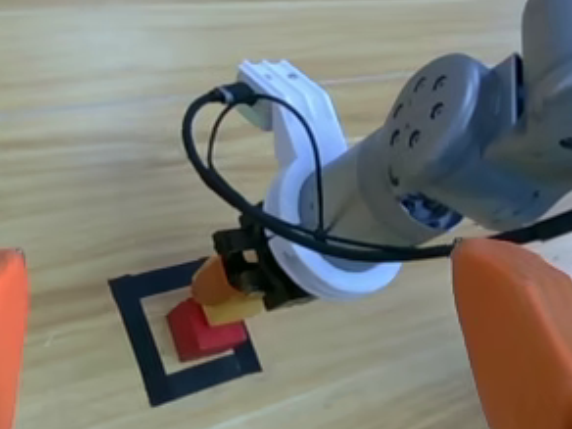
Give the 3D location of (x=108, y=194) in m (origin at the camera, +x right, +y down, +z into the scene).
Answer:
(-0.144, -0.016, 0.617)

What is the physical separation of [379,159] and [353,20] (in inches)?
19.91

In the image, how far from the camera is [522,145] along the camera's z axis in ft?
1.097

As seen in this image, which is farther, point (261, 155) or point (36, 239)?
point (261, 155)

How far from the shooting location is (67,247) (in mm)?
579

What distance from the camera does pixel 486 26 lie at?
38.48 inches

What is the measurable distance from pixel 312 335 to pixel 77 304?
204 millimetres

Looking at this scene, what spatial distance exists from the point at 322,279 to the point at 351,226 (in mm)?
35

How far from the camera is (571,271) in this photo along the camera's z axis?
857 millimetres

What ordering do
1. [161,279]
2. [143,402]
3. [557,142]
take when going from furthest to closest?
[161,279] → [143,402] → [557,142]

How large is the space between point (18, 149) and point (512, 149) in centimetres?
39.9

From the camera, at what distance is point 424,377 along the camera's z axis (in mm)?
698

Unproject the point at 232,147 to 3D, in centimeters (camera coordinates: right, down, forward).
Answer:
(-5.0, -6.0, 70.0)

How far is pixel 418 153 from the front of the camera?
1.162ft

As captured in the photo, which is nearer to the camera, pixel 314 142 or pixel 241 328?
pixel 314 142

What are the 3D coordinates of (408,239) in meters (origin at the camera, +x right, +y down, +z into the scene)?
(0.063, 0.014, 0.415)

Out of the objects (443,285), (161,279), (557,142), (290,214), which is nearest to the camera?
(557,142)

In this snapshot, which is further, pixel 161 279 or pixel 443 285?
pixel 443 285

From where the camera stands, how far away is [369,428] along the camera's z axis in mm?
647

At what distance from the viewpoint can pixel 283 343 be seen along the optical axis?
0.640 m

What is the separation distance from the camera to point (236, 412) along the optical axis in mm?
592

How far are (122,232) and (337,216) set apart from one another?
23.5cm

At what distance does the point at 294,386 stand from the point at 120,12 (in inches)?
14.61
